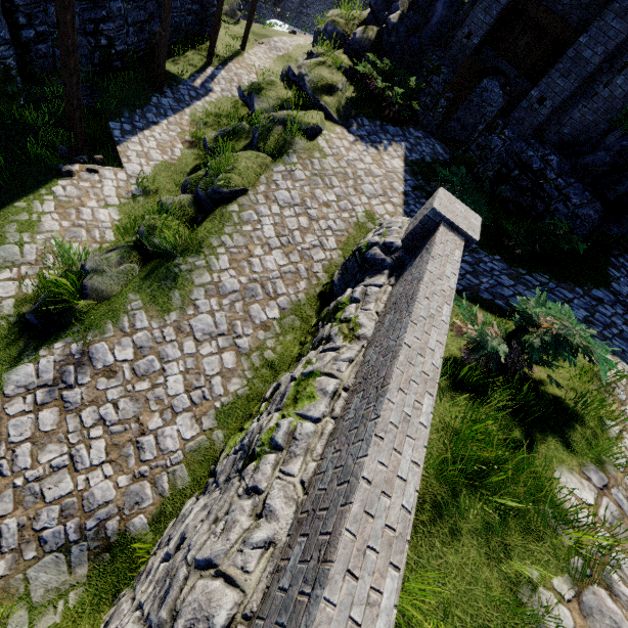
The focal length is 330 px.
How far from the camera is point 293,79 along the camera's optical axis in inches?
455

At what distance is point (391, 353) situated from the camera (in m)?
3.62

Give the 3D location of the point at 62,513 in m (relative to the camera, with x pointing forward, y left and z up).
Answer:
(4.65, 3.55, -2.83)

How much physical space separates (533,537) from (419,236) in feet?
14.8

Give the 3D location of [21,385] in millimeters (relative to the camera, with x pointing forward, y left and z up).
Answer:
(5020, 4482, -1091)

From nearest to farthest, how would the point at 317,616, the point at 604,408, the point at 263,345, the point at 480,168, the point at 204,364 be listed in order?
the point at 317,616
the point at 604,408
the point at 204,364
the point at 263,345
the point at 480,168

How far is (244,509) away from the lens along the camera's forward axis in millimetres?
3221

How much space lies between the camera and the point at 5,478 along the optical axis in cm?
458

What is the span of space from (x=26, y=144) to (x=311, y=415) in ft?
32.6

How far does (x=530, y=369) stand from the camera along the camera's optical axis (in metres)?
4.80

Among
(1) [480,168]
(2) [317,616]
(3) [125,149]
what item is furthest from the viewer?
(1) [480,168]

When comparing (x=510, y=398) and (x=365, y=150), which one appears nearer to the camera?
(x=510, y=398)

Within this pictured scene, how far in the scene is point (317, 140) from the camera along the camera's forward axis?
9.81 metres

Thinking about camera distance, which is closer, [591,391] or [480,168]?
[591,391]

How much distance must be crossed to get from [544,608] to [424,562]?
3.07ft

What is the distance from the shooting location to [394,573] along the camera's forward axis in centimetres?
221

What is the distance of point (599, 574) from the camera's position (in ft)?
9.45

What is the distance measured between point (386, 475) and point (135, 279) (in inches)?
226

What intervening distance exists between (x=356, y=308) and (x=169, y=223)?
4458 millimetres

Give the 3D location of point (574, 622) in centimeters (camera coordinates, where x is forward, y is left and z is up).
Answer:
(272, -214, -254)

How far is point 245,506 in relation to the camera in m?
3.24

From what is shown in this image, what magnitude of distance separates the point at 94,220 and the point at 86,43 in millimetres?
6814

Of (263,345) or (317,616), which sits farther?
(263,345)
